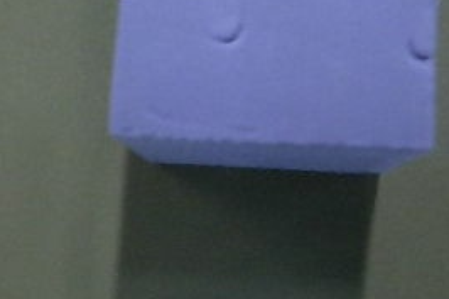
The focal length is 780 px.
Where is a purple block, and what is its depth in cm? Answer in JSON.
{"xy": [277, 9], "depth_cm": 15.0}
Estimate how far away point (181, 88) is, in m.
0.15
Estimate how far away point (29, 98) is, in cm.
21.1
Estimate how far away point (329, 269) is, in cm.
20.0
